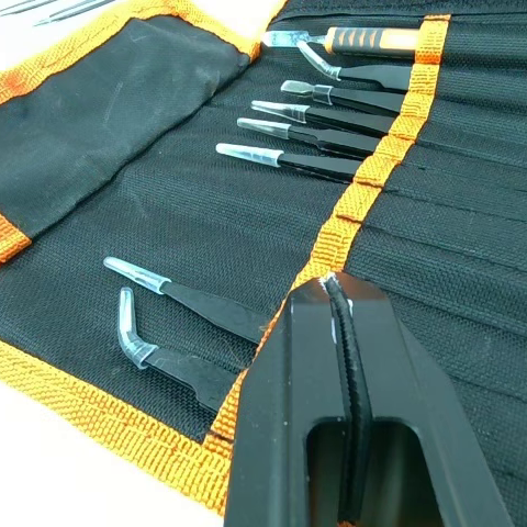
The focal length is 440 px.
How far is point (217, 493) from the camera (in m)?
0.083
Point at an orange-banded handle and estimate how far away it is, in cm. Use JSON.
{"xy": [358, 41], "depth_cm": 17.5}
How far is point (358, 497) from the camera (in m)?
0.064
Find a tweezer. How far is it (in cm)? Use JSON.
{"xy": [354, 145], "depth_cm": 14.9}
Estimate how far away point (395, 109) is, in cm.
15.9
